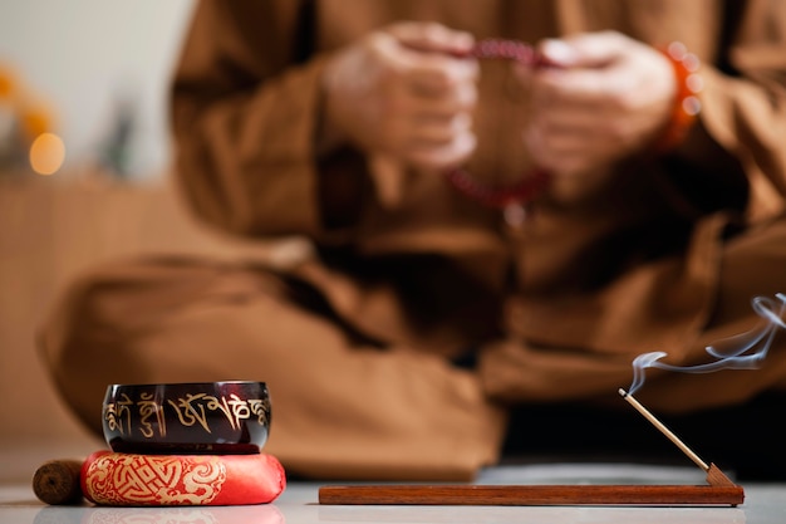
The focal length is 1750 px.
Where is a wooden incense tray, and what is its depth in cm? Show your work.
Location: (538, 494)
Endpoints: (319, 494), (741, 490)
Size in the image = √((741 - 319)² + (494 - 490)²) = 422 px
Physical size ≈ 22.3 cm
Depth = focal length × physical size / size in the image = 1750 × 22.3 / 422 = 92.5 cm
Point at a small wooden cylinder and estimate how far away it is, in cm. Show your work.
Location: (58, 481)
Endpoints: (33, 490), (79, 474)
Size in the image = √((79 - 33)² + (490 - 474)²) = 49 px
Physical size ≈ 2.8 cm
Depth = focal length × physical size / size in the image = 1750 × 2.8 / 49 = 100.0 cm
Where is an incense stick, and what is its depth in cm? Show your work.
Location: (664, 430)
Endpoints: (619, 388), (708, 471)
Size in the image = √((708 - 619)² + (471 - 388)²) = 122 px
Physical size ≈ 6.4 cm
Depth = focal length × physical size / size in the image = 1750 × 6.4 / 122 = 91.8 cm
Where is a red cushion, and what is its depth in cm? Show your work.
Location: (180, 479)
Endpoints: (82, 479), (285, 479)
Size in the image = 285 - 82 = 203 px
Physical size ≈ 11.1 cm
Depth = focal length × physical size / size in the image = 1750 × 11.1 / 203 = 95.7 cm
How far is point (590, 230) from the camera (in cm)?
138.6
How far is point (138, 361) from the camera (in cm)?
129.6
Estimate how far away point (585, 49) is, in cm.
125.9
